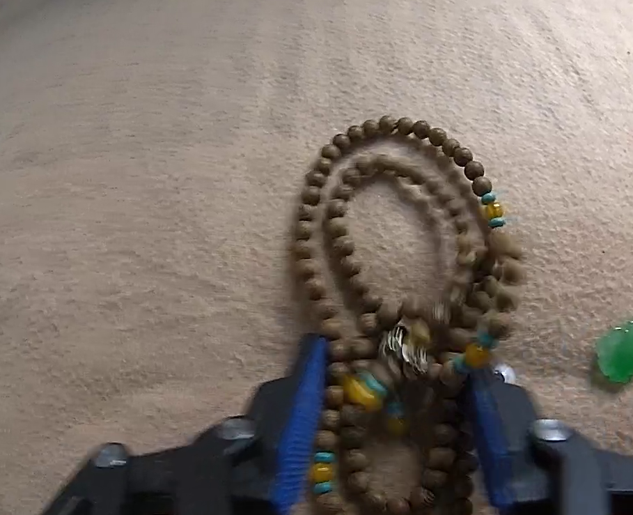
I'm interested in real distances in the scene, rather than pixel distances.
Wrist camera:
Question: Can you estimate how far the point at x=32, y=162 is from the point at x=500, y=102? Reply in plain English.
Answer: My estimate is 21.5 cm.

Question: Can you estimate how far the point at x=136, y=33 is from the point at x=192, y=8? Reply in plain English.
Answer: My estimate is 3.5 cm.

Question: Can you estimate how far the point at x=439, y=396 is from the point at x=198, y=475? Reply in plain English.
Answer: My estimate is 7.0 cm.

Question: distance from camera to the point at x=439, y=396? Reply in plain English.
Answer: About 11.1 cm from the camera.

Question: Is the point at x=322, y=246 in front of the point at x=32, y=162, as seen from the camera?
Answer: yep

Question: Where along the depth axis is the point at x=198, y=475, counting from the camera? Reply in plain English.
Answer: 6.6 cm or so.

Question: Report the depth difference of the point at x=192, y=8 with respect to the point at x=500, y=102. Reply in plain English.
Answer: I'd say 5.6 cm.

Question: Depth of the point at x=136, y=33 from the viewer? Reply in plain English.
Answer: It's roughly 20.6 cm from the lens.

